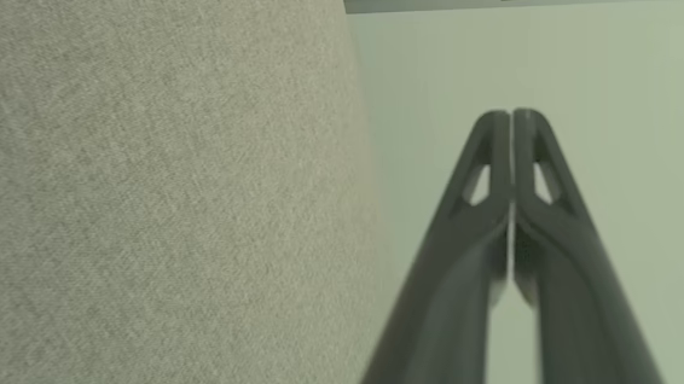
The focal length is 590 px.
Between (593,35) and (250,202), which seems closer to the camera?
(250,202)

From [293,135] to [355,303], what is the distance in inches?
5.76

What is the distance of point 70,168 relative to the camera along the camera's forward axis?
20.2 cm

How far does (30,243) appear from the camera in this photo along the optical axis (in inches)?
7.55

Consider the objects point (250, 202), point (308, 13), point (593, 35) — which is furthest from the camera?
point (593, 35)

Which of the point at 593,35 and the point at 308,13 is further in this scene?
the point at 593,35

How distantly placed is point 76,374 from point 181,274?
0.05 meters

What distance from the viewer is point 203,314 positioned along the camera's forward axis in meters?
0.27

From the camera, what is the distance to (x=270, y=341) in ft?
1.05

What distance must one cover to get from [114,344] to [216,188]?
0.241ft

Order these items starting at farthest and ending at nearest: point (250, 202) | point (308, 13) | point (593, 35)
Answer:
point (593, 35), point (308, 13), point (250, 202)

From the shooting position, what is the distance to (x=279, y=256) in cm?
32.5

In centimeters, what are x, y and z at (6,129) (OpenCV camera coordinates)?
(-8.8, -1.8, 18.1)

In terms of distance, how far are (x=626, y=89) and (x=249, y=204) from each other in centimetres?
56.6

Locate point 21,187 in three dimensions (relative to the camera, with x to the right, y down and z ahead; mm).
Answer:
(-87, -2, 188)

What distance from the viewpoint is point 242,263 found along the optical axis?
293 millimetres

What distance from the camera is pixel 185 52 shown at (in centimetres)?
24.7

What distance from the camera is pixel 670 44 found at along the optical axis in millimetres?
634

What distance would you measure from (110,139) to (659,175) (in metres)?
0.72

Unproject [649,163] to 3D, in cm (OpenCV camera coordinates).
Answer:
(40.8, -3.2, 73.2)

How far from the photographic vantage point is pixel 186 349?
0.26 metres

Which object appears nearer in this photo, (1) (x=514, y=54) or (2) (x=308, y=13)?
(2) (x=308, y=13)

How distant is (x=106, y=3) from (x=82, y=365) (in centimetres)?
11.4
